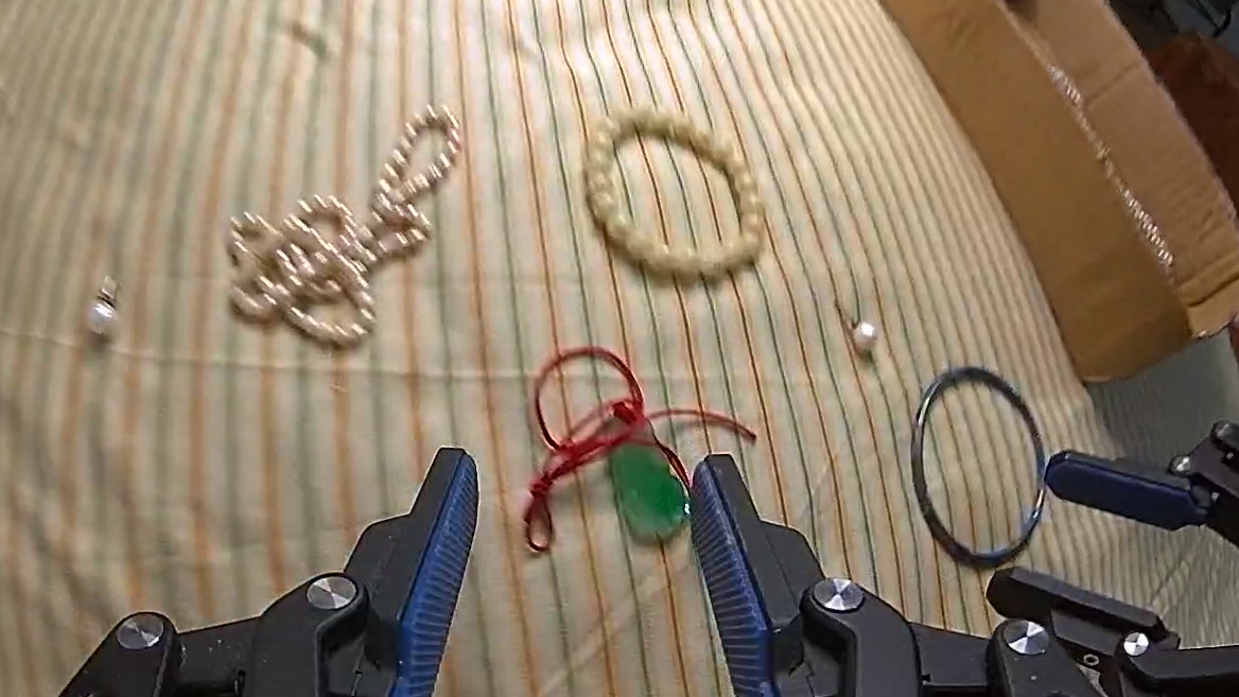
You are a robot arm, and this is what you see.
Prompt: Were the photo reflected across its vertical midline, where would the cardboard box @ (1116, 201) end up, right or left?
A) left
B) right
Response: A)

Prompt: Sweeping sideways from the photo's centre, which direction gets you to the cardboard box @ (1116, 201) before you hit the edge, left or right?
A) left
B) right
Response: B)

